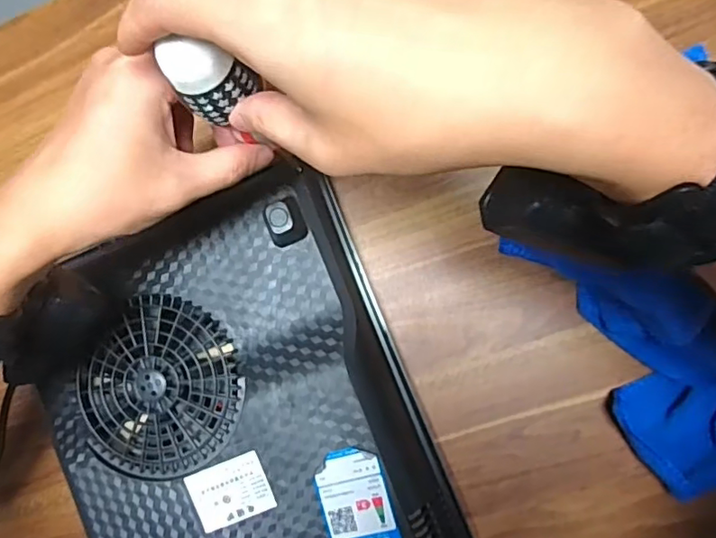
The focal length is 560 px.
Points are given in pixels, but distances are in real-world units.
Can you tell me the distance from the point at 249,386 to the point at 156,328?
0.08 meters

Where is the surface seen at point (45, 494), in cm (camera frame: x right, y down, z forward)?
(-26.1, 18.8, 42.8)

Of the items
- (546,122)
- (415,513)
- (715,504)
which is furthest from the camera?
(715,504)

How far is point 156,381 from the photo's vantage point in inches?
14.62

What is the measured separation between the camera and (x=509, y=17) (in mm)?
176

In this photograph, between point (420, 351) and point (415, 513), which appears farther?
point (420, 351)

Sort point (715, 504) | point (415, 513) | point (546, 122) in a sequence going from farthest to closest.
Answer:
1. point (715, 504)
2. point (415, 513)
3. point (546, 122)

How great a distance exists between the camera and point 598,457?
1.323 ft

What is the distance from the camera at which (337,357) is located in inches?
14.38

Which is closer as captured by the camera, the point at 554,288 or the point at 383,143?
the point at 383,143

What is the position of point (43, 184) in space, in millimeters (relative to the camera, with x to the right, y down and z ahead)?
(-143, -38, 243)

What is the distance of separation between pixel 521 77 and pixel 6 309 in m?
0.24

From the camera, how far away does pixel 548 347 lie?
1.340 ft

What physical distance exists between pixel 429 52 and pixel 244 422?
274 millimetres

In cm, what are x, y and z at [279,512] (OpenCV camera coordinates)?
(-5.3, 16.4, 36.1)

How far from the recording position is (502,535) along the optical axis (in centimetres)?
40.4

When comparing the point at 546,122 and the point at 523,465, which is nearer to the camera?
the point at 546,122

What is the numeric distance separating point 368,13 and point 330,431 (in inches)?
10.35

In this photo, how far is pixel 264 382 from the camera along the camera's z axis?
368 mm

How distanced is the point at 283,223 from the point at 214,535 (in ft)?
0.71

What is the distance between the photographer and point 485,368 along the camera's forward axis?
1.343 ft

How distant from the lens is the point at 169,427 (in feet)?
1.22

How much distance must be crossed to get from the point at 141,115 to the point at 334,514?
268mm
